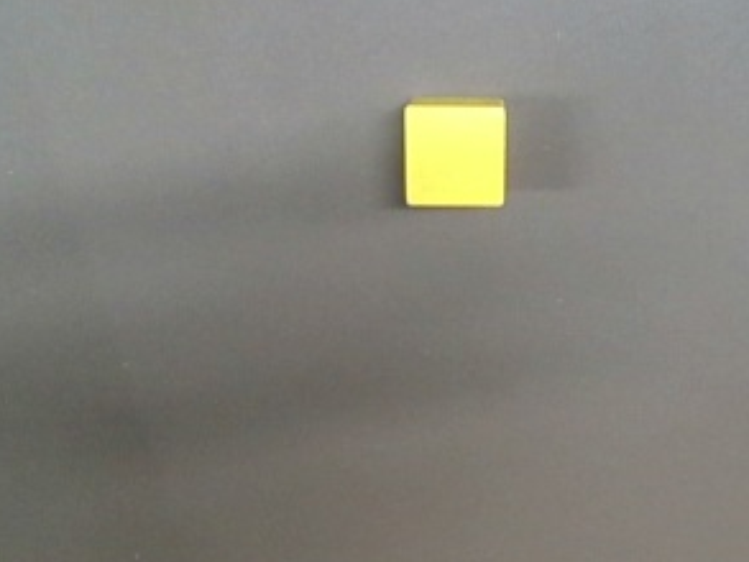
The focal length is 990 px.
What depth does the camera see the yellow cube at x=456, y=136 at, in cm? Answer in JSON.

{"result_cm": 48.5}

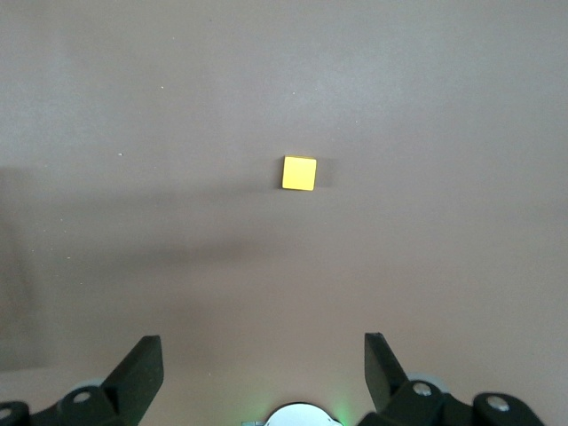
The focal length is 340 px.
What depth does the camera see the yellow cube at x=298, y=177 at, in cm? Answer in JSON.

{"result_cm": 54.2}

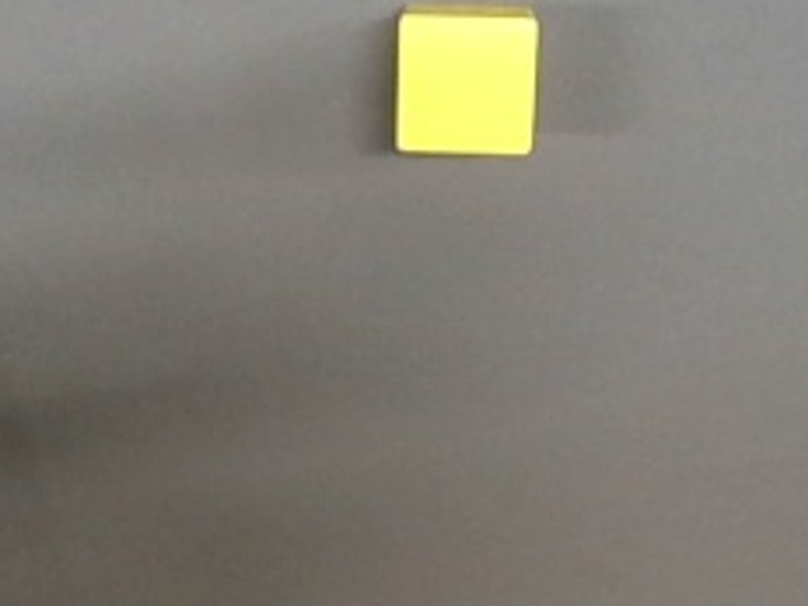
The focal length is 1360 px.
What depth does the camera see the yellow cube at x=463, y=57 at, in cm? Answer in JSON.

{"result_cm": 48.4}

